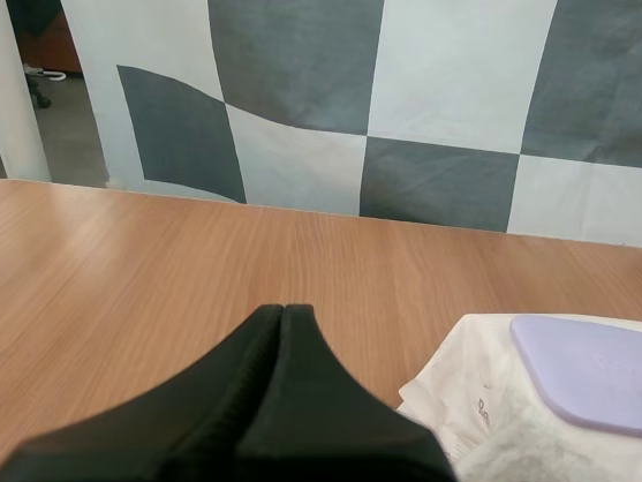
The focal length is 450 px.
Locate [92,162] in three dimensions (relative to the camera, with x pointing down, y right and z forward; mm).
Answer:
(-351, -1009, 2016)

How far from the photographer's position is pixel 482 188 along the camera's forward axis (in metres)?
0.445

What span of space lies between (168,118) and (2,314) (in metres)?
0.244

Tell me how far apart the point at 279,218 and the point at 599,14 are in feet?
1.138

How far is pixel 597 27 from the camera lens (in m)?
0.392

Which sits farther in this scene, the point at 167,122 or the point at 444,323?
the point at 167,122

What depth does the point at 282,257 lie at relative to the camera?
1.256ft

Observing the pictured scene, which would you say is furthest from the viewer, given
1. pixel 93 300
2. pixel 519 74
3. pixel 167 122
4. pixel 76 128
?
pixel 76 128

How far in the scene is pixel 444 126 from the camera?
0.430 metres

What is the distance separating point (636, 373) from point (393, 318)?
163 millimetres

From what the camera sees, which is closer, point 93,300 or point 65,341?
point 65,341

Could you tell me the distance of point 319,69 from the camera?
415 millimetres

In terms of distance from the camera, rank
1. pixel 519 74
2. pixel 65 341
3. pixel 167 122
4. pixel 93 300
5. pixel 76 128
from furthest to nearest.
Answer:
pixel 76 128
pixel 167 122
pixel 519 74
pixel 93 300
pixel 65 341

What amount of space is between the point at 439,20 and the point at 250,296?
0.296m

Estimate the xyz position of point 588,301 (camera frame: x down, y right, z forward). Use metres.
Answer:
(0.051, 0.225, 0.365)

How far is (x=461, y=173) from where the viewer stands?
442 millimetres

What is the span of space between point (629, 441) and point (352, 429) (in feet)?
0.558

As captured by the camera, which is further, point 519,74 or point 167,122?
point 167,122

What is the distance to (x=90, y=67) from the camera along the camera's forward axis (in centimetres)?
45.3

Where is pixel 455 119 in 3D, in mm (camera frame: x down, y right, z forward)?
(-118, 131, 428)

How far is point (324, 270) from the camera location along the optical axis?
14.70 inches

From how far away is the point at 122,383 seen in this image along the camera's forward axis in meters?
0.266

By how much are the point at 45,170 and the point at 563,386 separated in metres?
0.523
